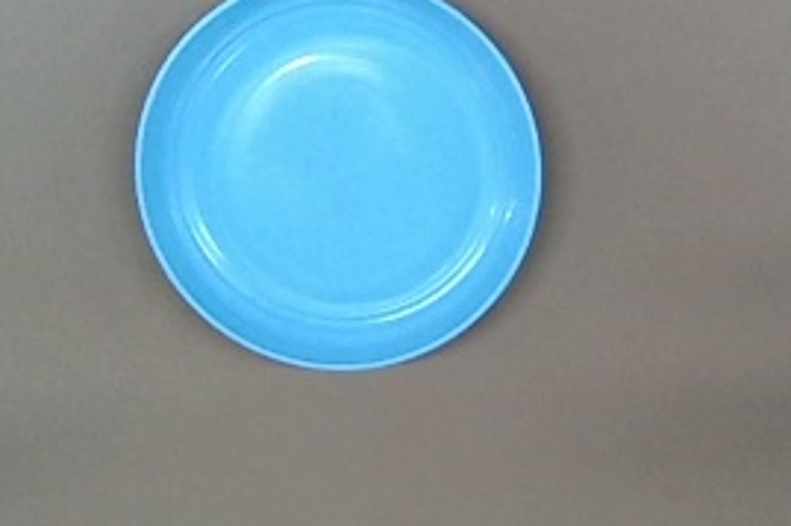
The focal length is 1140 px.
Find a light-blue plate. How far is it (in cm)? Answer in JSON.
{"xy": [336, 136], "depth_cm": 57.3}
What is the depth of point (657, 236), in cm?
59.0
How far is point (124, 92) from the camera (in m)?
0.57
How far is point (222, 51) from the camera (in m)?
0.56
